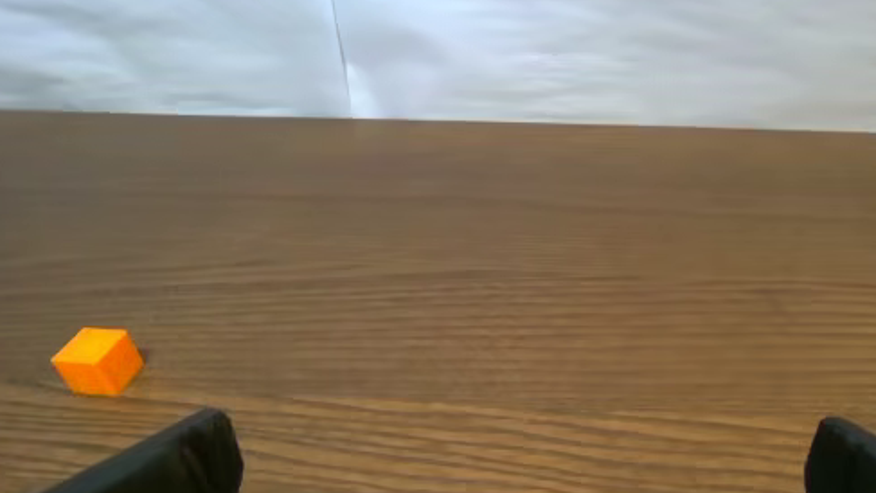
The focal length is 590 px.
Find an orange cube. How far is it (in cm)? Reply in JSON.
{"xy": [98, 362], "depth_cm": 31.6}
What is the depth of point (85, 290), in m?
0.402
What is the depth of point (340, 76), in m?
0.613
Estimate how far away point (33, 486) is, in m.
0.279
